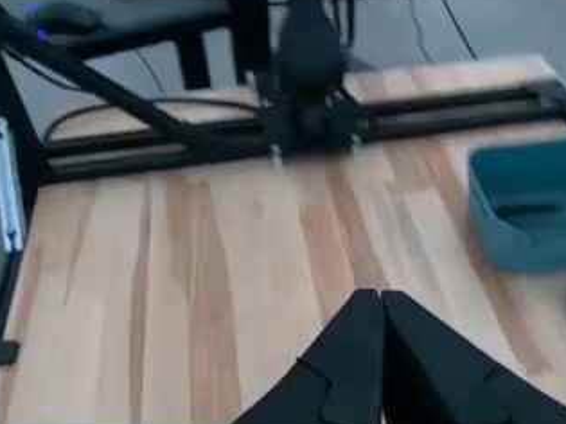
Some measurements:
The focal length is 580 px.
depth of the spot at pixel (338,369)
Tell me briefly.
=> Looking through the camera, the spot at pixel (338,369) is about 7.1 cm away.
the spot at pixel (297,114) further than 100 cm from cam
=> Nope
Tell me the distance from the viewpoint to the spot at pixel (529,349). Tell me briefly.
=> The depth of the spot at pixel (529,349) is 55.1 cm.
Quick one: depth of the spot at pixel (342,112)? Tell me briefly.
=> The spot at pixel (342,112) sits 78.5 cm from the camera.
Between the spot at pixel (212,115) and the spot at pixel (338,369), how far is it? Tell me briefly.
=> Going straight from the spot at pixel (338,369) to the spot at pixel (212,115) covers 80.6 cm.
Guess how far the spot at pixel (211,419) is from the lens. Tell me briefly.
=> Along the camera's viewing axis, the spot at pixel (211,419) is 52.6 cm out.
